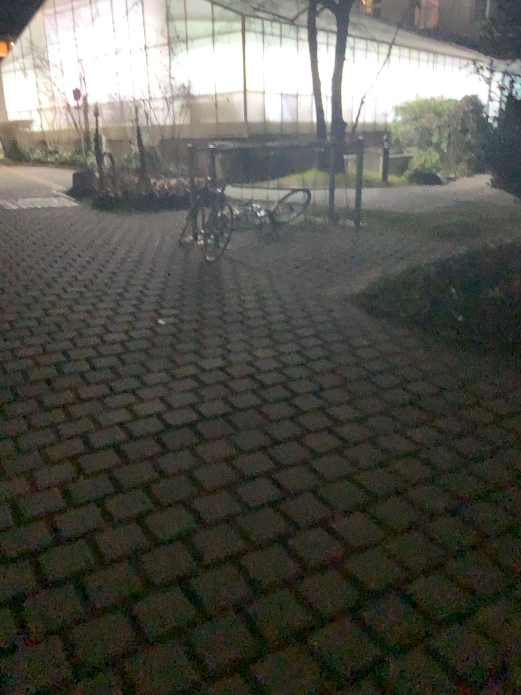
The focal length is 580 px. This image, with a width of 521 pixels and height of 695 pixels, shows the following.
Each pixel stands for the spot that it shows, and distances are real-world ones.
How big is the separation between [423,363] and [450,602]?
2.11 m

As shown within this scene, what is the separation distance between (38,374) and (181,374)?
0.90m

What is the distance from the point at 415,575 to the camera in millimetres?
2002

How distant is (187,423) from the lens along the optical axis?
9.96 ft

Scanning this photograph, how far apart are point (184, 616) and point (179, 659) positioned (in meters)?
0.16

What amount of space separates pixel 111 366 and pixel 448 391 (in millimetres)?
2104

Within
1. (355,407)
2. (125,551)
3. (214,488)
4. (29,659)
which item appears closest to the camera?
(29,659)

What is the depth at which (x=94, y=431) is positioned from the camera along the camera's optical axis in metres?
2.95

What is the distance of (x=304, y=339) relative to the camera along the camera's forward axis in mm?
4246

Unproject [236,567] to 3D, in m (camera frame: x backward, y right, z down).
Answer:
(-2.03, -0.08, 0.80)

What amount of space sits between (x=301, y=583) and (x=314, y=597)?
2.9 inches

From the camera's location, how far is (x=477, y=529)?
2246 mm

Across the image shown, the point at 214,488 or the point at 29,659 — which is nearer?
the point at 29,659

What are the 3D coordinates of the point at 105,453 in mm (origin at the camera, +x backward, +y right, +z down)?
(-2744, -726, 536)

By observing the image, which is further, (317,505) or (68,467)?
(68,467)

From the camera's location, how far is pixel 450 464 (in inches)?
106

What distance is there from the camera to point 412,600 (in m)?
1.90

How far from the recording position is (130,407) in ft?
10.5

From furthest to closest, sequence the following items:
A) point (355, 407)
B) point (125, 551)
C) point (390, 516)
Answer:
1. point (355, 407)
2. point (390, 516)
3. point (125, 551)

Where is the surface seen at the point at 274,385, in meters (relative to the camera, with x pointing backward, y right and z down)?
(-3.50, 0.09, 0.28)

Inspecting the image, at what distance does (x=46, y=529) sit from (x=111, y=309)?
281 centimetres

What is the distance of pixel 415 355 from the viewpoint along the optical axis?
3953mm
